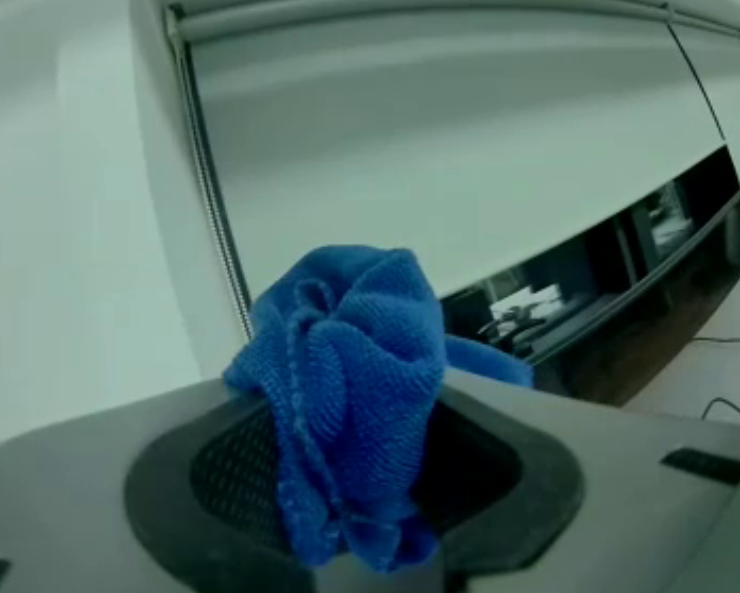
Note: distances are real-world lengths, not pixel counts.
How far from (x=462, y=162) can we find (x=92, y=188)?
1.797 feet

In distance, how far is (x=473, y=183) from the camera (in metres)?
0.54

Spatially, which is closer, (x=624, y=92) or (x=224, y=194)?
(x=224, y=194)

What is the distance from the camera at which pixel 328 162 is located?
1.570 ft

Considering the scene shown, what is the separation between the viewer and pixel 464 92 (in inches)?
20.77

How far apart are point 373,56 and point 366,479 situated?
24.59 inches

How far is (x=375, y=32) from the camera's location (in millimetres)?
478

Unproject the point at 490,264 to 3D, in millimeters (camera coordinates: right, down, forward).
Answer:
(210, -50, 552)

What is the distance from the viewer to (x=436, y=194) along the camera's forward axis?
523 millimetres

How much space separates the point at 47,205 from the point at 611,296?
1.09 metres

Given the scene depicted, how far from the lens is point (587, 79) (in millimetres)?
611

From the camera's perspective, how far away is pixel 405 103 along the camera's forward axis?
0.50 meters

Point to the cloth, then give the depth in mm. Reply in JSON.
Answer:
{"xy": [349, 387], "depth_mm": 95}

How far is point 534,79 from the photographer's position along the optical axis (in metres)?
0.57

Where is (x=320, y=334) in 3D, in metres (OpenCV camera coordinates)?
(-0.014, 0.011, 0.095)

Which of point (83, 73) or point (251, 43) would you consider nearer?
point (83, 73)

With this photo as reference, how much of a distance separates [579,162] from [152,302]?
79.3 cm

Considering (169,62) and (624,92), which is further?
(624,92)
